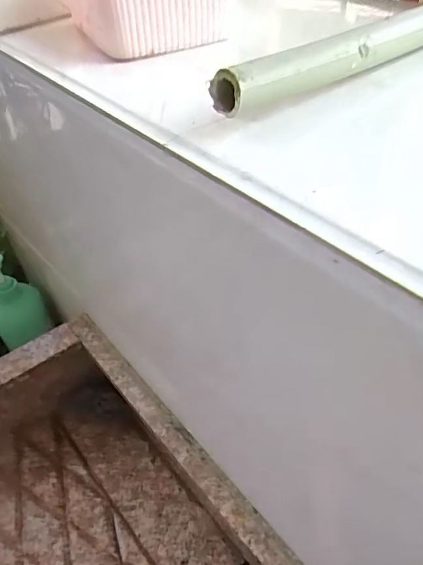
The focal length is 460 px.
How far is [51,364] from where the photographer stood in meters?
0.543

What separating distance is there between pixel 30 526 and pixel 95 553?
0.078 metres

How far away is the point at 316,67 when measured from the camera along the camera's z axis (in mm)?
221

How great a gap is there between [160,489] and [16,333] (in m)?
0.324

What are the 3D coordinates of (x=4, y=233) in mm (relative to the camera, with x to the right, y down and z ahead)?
(-315, -72, 715)

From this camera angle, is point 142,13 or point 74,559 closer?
point 142,13

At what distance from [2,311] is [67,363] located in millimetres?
165

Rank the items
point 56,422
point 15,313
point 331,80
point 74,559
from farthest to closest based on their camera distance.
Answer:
point 15,313 → point 56,422 → point 74,559 → point 331,80

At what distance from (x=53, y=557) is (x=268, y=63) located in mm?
483

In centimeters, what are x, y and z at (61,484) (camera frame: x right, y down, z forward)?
(-17.3, 23.3, 51.8)

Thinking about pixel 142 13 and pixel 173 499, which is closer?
pixel 142 13

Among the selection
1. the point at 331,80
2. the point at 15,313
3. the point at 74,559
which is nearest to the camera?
the point at 331,80

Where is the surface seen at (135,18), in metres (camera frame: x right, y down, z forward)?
(-0.045, -0.155, 0.287)

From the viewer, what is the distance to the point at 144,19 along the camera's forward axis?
0.943ft

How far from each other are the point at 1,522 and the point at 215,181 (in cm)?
46.5

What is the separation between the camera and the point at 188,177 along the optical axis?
0.711 ft

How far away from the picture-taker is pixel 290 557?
13.68 inches

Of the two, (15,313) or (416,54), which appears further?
(15,313)

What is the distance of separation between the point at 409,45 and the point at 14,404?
1.681 feet

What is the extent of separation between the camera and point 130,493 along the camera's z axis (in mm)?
513

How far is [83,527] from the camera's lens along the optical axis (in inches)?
18.83

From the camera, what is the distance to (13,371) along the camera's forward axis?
50.9 cm

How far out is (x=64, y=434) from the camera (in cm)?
56.4
